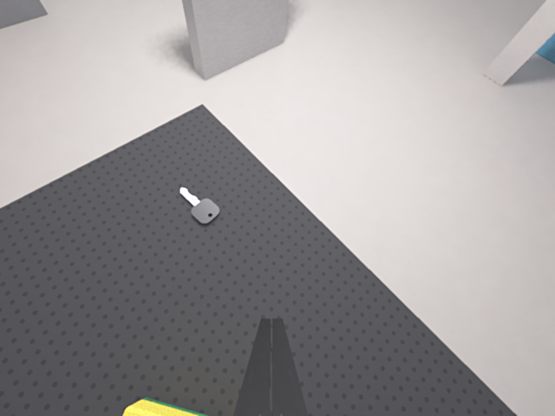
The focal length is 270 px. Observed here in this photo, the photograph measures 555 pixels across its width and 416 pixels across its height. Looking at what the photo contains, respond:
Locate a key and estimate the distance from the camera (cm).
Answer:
(201, 208), 25.1 cm

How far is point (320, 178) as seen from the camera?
1120mm

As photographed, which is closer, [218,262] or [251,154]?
[218,262]

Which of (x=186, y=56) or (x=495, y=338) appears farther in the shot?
(x=186, y=56)

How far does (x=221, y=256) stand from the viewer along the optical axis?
0.774 feet

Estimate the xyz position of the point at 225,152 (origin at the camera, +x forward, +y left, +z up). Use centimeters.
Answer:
(28.5, 5.4, 5.8)

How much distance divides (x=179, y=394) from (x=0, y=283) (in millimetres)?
164

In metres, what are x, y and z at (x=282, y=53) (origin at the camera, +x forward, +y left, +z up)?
(1.454, -0.026, 0.834)

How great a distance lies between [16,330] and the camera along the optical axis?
0.20 meters

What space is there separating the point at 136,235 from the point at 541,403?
1254 millimetres

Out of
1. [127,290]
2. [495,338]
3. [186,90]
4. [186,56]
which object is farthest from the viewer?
[186,56]

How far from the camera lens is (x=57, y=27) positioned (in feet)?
4.50

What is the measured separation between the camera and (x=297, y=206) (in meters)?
0.27

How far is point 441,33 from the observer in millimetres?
1691

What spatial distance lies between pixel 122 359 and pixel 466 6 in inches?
104.99

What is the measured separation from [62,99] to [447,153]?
1.73 meters

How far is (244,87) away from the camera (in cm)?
131.1

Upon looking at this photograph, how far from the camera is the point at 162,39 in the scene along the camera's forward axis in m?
1.41
